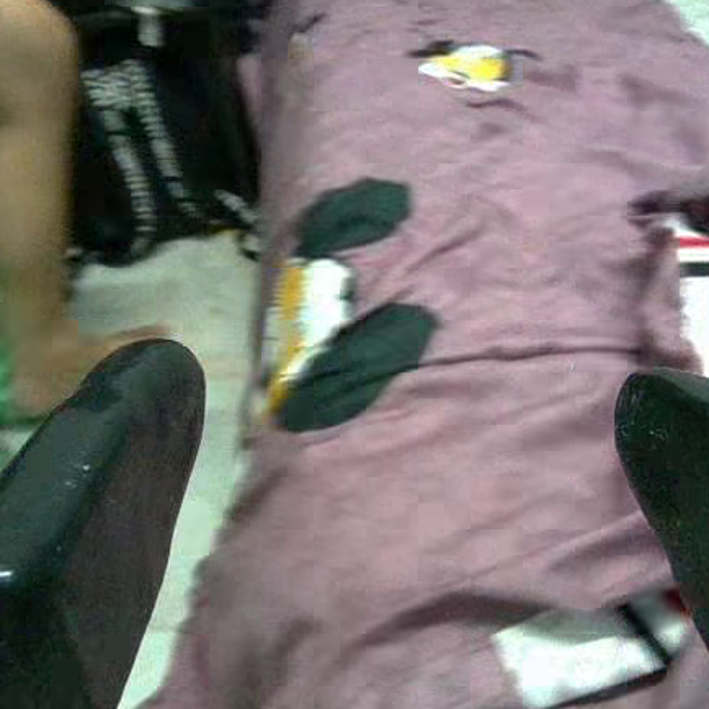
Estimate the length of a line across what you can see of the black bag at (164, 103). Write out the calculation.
Real size ≈ 37.0 cm
Edges: (164, 10), (164, 239)
Apparent size = 239 − 10 = 229 px
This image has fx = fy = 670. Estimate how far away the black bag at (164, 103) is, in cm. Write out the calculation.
Depth = focal length × real size ÷ apparent size = 670 × 37.0 ÷ 229 = 108.3 cm
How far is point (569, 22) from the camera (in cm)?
75.3
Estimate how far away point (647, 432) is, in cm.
9.3
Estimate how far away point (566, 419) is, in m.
0.284
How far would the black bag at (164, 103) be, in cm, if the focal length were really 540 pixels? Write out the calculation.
Depth = focal length × real size ÷ apparent size = 540 × 37.0 ÷ 229 = 87.2 cm
